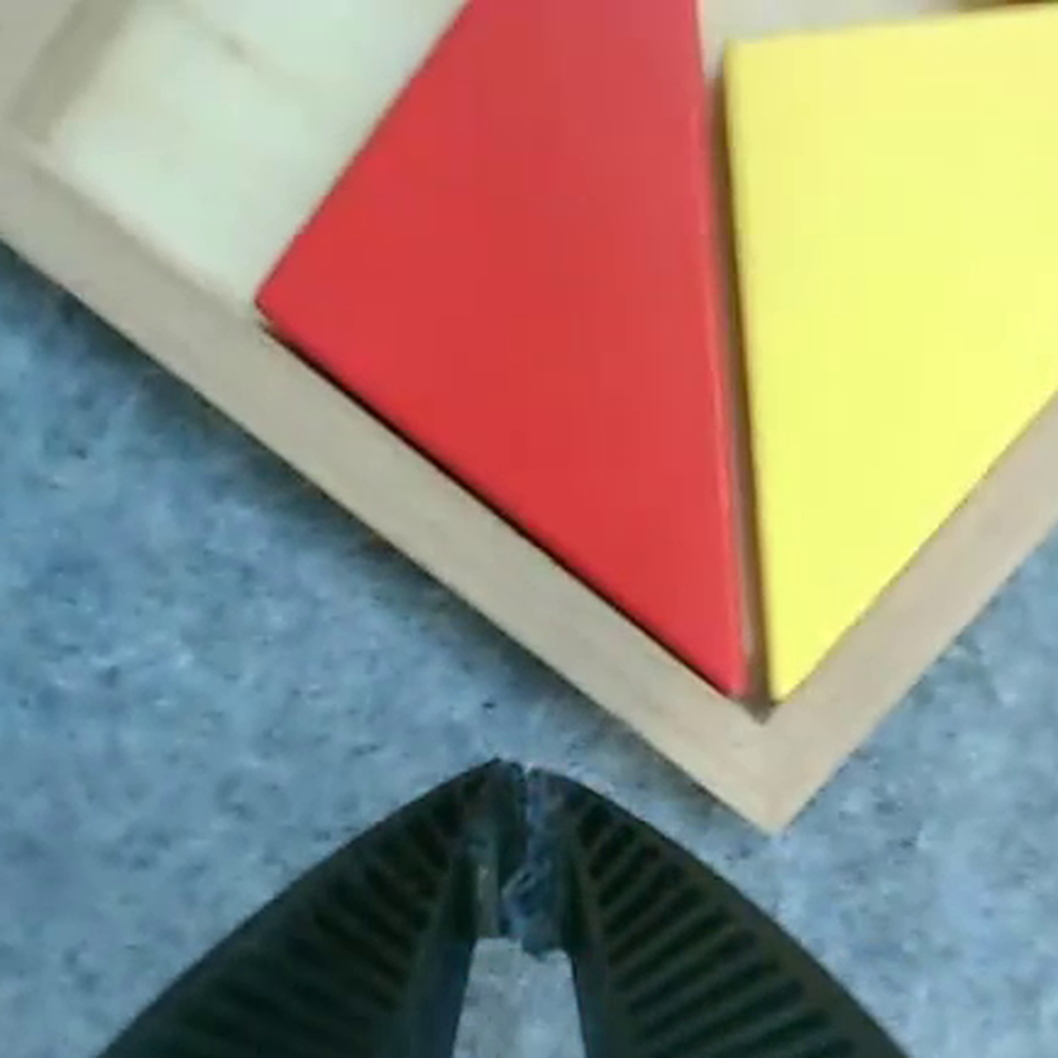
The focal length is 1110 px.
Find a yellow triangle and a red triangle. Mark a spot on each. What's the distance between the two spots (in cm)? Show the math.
Yellow triangle: at (966, 189), depth ≈ 13.5 cm
Red triangle: at (504, 274), depth ≈ 13.8 cm
Gap in the image plane ≈ 5.7 cm
Depth gap = 13.8 - 13.5 = 0.3 cm
Distance = √(gap in the image plane² + depth gap²) = √(5.7² + 0.3²) = 5.7 cm
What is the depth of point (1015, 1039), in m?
0.153
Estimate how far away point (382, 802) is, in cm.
14.9
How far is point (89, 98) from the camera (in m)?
0.137
